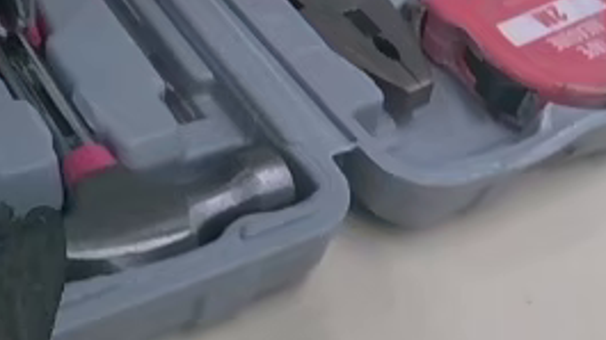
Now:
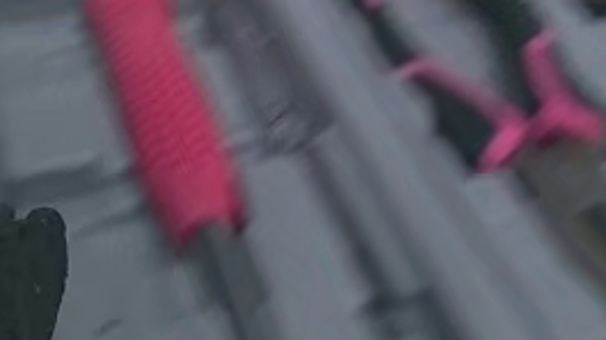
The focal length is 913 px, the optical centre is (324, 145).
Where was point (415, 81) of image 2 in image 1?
out of view
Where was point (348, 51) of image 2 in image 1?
out of view
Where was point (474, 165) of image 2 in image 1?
out of view
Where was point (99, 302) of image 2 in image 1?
out of view
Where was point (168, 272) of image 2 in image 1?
out of view
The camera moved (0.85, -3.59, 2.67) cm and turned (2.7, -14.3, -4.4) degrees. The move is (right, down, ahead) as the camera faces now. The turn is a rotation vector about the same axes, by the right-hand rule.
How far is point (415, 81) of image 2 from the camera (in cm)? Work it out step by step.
In image 1: out of view, so can't triangulate
Depth ≈ 23.9 cm
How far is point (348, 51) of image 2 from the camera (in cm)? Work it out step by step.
In image 1: out of view, so can't triangulate
Depth ≈ 24.8 cm
